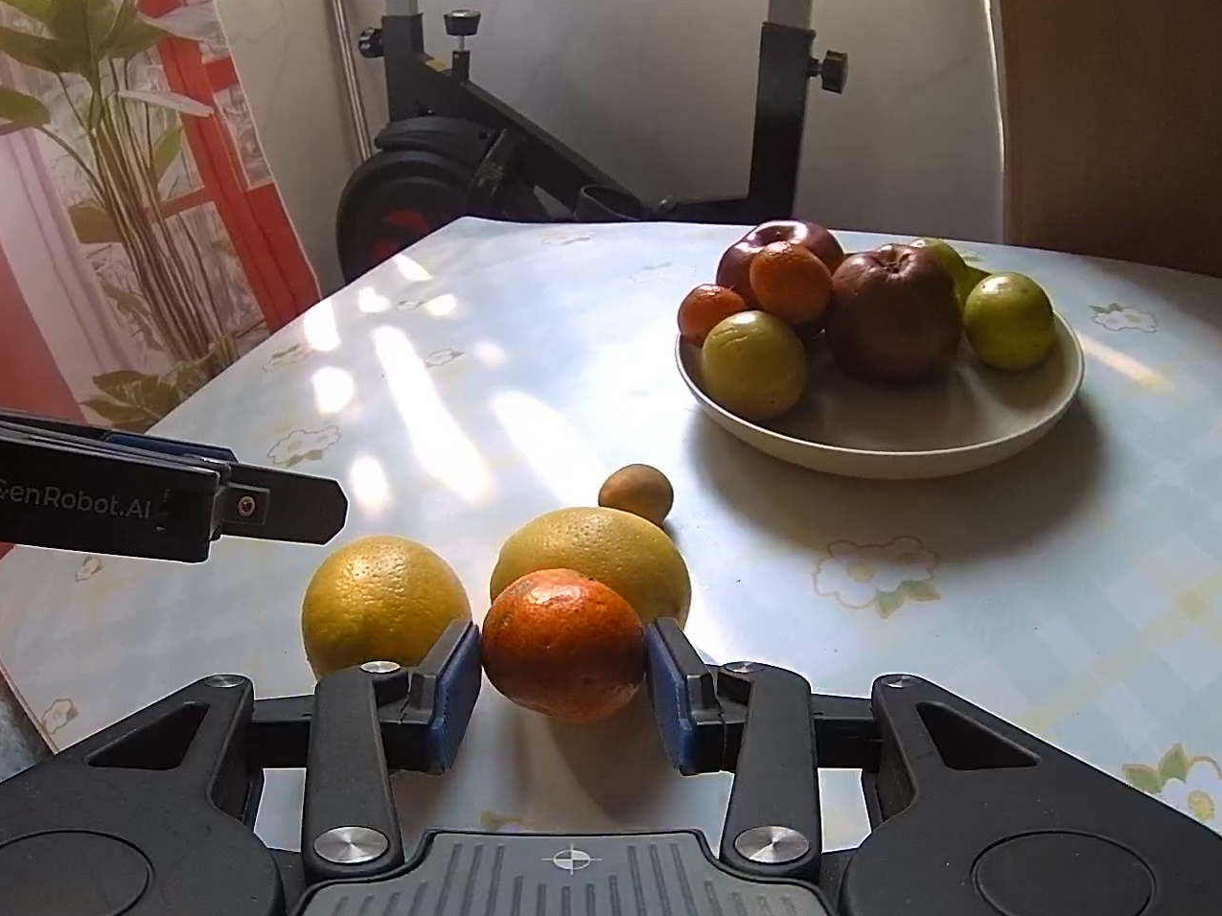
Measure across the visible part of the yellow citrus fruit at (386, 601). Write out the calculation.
Physical size: about 5.1 cm
Edges: (302, 611), (465, 592)
Size in pixels = sqrt((465 - 302)^2 + (611 - 592)^2) = 164 px
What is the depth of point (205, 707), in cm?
8.2
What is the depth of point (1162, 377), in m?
0.27
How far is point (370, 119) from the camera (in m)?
1.31
